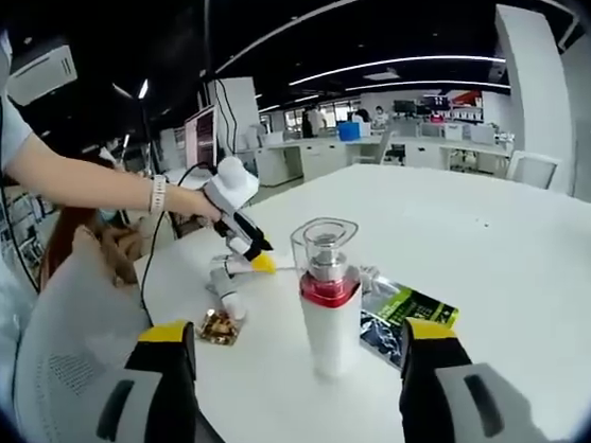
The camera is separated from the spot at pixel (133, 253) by 134.0 centimetres.
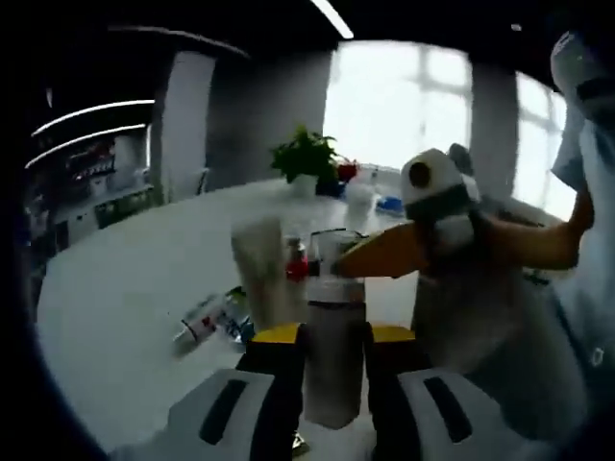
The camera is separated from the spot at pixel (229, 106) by 235.0 centimetres.
